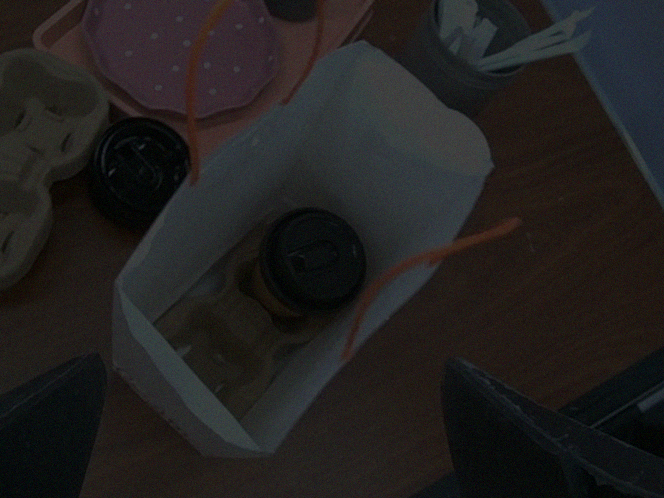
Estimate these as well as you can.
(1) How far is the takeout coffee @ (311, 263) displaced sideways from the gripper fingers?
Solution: right by 1.7 centimetres
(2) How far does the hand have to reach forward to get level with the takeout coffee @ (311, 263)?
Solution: about 22.5 centimetres
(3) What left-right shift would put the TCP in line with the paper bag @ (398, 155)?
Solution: right by 7.3 centimetres
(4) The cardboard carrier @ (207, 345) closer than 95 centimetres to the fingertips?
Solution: yes
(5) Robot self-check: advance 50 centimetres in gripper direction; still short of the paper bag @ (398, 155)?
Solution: no
